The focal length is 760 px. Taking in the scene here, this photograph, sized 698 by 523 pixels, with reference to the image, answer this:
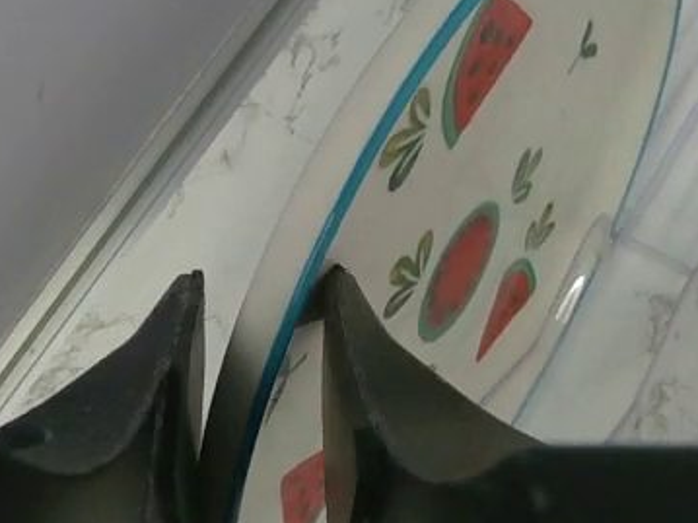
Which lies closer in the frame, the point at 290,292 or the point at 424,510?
the point at 424,510

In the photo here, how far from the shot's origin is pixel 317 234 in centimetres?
12.1

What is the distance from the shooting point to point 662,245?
0.984 ft

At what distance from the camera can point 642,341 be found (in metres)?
0.295

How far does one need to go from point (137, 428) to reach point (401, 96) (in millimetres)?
70

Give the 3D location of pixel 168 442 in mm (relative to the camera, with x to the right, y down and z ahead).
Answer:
(-22, 21, 91)

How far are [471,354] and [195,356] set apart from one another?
0.137m

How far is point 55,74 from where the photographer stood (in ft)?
1.000

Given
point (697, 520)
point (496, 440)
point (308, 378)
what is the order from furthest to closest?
1. point (308, 378)
2. point (496, 440)
3. point (697, 520)

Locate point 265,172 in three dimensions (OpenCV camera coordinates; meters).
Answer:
(-0.037, -0.040, 0.334)

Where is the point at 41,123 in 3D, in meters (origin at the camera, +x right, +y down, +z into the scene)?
(-0.133, -0.059, 0.315)

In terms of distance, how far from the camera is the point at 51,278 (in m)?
0.359

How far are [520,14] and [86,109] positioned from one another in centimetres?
23.2

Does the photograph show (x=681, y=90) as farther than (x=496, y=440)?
Yes

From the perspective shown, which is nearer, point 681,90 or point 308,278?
point 308,278

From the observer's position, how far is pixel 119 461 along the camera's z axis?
66mm

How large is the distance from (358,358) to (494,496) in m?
0.058

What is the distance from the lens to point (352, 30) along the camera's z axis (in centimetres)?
34.1

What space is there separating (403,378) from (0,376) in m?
0.305

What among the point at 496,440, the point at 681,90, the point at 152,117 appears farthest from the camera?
the point at 152,117

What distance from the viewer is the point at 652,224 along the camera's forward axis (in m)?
0.302

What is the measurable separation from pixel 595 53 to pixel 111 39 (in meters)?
0.209

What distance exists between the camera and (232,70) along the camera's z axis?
14.31 inches
